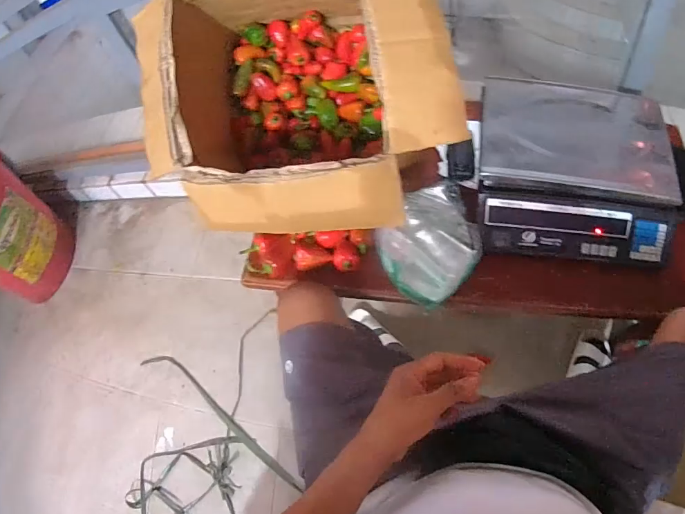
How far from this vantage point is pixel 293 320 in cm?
62.2

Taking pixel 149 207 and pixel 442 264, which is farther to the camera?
pixel 149 207

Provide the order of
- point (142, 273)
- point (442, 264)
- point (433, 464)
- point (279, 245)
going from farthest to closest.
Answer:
point (142, 273) > point (279, 245) > point (442, 264) > point (433, 464)

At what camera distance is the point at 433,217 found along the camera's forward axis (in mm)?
667

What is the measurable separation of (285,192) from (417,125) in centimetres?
18.1

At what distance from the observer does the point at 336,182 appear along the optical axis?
507 millimetres

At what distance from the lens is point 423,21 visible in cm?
44.9

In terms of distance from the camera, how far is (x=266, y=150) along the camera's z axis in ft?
2.357

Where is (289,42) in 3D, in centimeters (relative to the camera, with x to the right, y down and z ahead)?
(-11.3, -41.8, 75.7)

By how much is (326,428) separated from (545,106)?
626 millimetres

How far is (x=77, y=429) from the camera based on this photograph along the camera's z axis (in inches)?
48.15

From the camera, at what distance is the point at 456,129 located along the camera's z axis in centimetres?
48.7

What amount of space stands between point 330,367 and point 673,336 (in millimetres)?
488

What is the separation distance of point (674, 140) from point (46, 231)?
2.022 metres

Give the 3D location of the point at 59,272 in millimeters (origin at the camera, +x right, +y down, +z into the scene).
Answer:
(-1218, 58, 1525)

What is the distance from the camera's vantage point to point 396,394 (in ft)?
1.336

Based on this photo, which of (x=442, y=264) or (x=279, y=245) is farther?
(x=279, y=245)

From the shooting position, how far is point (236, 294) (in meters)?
1.260

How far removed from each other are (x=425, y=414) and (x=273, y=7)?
71.0cm

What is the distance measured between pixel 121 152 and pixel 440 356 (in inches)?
62.14

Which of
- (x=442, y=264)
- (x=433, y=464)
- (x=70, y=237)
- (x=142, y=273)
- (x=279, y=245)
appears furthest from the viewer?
(x=70, y=237)

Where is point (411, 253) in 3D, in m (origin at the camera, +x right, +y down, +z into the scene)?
(0.105, -0.005, 0.638)

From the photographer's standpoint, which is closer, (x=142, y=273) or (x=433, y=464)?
(x=433, y=464)
